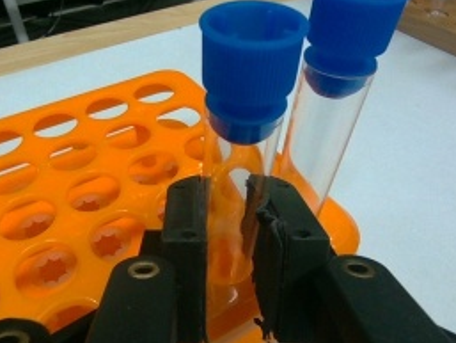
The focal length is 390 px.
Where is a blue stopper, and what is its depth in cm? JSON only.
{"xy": [256, 31], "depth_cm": 5.4}
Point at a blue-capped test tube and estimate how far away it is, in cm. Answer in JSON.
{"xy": [355, 15], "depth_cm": 6.5}
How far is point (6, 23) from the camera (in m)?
1.85
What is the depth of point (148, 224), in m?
0.12
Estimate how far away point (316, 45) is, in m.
0.07
